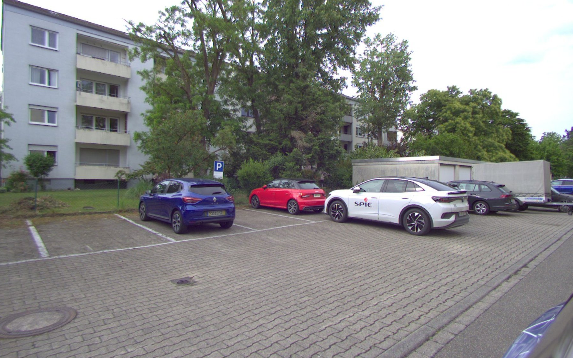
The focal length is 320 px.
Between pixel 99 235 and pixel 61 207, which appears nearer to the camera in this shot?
pixel 99 235

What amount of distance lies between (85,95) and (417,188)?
2532 centimetres

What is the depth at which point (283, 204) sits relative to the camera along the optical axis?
13.2m

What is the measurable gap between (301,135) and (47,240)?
42.7ft

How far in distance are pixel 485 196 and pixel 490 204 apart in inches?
15.8

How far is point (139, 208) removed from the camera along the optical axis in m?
10.6

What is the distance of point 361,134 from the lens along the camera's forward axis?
51.1 meters

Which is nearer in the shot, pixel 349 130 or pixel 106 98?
pixel 106 98

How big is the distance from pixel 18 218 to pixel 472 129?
41.8m

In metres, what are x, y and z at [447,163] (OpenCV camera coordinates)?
(9.37, -0.87, 18.88)

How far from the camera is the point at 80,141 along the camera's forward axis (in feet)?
78.7

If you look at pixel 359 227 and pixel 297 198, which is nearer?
pixel 359 227

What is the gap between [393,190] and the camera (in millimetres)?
9775

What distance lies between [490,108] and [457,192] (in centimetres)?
3877

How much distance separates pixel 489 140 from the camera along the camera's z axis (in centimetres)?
3966

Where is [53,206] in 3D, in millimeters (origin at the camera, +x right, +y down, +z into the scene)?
(-8333, 956, 11146)

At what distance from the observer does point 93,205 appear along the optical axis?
41.1 feet

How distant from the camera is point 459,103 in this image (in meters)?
39.3

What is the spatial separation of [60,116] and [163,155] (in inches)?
652

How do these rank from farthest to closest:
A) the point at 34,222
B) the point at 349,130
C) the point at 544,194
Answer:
the point at 349,130 → the point at 544,194 → the point at 34,222

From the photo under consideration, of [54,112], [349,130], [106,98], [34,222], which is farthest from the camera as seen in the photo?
[349,130]

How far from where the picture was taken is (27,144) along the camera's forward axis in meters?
22.3

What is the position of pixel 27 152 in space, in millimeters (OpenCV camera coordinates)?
(-18620, -1816, 22305)
